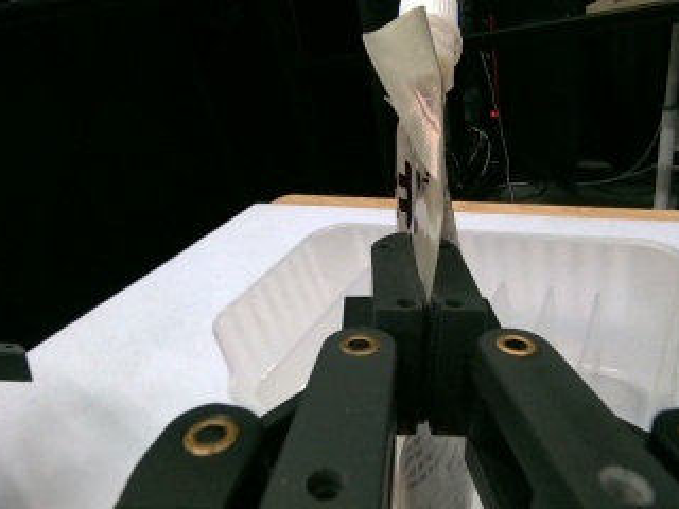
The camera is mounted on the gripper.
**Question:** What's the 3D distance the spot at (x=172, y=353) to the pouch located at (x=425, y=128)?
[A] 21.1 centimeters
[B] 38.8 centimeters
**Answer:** [B] 38.8 centimeters

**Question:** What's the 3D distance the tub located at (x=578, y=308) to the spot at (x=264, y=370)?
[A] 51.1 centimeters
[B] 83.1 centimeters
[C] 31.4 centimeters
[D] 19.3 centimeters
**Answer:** [D] 19.3 centimeters

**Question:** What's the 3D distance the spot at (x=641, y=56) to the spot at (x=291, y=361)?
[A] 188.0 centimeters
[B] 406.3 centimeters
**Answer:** [A] 188.0 centimeters

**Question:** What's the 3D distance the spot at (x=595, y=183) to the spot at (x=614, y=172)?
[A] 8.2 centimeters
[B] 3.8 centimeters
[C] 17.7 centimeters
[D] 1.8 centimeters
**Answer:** [A] 8.2 centimeters

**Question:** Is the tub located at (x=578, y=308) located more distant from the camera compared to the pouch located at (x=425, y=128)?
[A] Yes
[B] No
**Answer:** [A] Yes

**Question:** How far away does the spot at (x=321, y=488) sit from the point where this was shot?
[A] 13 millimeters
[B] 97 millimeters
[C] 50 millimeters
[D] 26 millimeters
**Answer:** [C] 50 millimeters

